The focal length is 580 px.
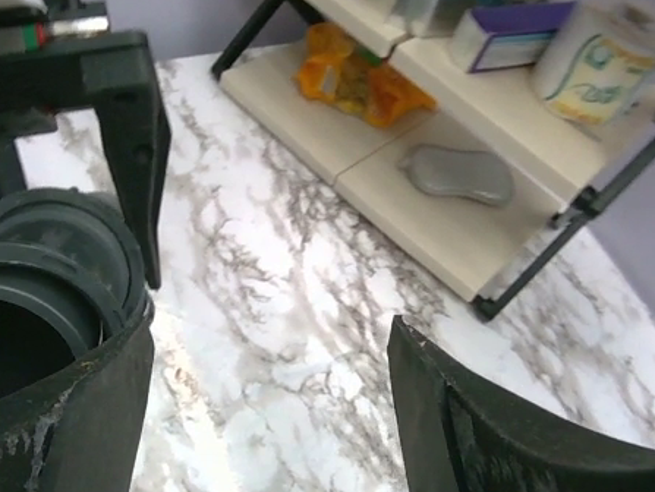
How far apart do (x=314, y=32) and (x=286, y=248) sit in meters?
0.342

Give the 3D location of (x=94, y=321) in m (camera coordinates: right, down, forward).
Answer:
(-0.067, 0.022, 0.160)

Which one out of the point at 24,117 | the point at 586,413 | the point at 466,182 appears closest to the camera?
the point at 24,117

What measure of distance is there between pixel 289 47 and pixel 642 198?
0.544 metres

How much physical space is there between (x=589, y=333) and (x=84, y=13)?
2.400 ft

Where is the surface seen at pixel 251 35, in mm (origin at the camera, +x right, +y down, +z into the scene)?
(-110, -300, 822)

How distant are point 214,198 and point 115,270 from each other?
511 millimetres

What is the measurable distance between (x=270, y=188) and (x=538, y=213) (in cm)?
37.1

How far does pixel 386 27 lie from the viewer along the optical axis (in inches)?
23.91

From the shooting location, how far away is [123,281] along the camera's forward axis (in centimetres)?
22.4

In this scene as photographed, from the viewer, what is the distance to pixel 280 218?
0.730 m

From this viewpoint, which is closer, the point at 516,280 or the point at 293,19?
the point at 516,280

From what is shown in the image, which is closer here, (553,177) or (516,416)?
(516,416)

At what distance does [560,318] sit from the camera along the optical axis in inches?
29.66

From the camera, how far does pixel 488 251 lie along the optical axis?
740 millimetres

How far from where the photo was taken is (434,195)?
0.777m

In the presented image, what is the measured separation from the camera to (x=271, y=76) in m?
0.833

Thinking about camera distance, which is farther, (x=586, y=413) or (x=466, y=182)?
(x=466, y=182)

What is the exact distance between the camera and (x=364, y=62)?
2.648 feet

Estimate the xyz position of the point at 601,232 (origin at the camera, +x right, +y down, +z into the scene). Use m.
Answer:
(0.393, -0.020, 0.849)

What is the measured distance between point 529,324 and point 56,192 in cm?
64.1

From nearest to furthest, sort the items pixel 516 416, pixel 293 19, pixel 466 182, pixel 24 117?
pixel 516 416
pixel 24 117
pixel 466 182
pixel 293 19

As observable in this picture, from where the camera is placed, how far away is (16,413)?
0.276 feet
